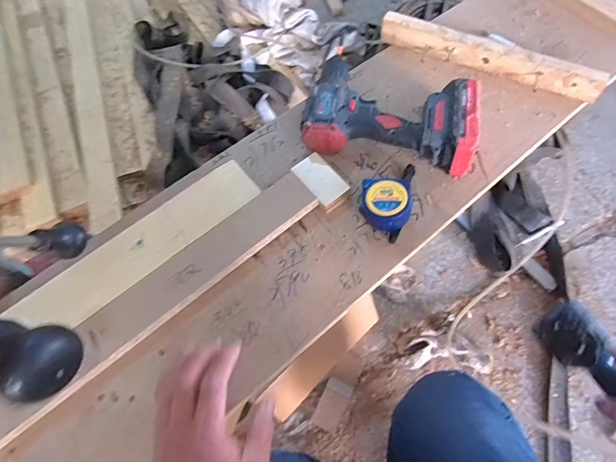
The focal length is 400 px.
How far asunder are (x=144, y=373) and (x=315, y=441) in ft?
1.439

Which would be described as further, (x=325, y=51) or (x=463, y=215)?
(x=325, y=51)

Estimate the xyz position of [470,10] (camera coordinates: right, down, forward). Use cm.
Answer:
(27.8, -37.8, 64.4)

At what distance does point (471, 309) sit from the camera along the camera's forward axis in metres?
0.863

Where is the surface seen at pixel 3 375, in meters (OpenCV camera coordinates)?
(-0.141, 0.067, 0.212)

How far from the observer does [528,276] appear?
2.861ft

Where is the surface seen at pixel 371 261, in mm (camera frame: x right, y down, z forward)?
(79, 36, 485)

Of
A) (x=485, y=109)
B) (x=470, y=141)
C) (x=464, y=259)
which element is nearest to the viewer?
(x=470, y=141)

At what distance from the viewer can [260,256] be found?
50.1cm

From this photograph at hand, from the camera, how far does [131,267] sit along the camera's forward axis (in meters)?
0.494

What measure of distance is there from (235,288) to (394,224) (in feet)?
0.660

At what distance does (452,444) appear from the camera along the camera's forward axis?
38.9 cm

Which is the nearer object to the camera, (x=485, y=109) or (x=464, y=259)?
(x=485, y=109)

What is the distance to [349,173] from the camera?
538 mm

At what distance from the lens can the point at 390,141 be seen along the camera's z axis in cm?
50.8

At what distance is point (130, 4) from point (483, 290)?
133.7 centimetres

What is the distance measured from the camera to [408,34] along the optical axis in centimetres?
60.3

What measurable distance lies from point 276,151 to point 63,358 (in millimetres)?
391

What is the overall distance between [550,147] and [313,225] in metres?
0.818

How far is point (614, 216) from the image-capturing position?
929 mm

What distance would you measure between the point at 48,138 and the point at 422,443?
104.8 centimetres

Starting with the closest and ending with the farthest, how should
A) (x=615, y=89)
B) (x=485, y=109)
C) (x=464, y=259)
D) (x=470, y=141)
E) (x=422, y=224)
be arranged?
(x=470, y=141), (x=422, y=224), (x=485, y=109), (x=464, y=259), (x=615, y=89)
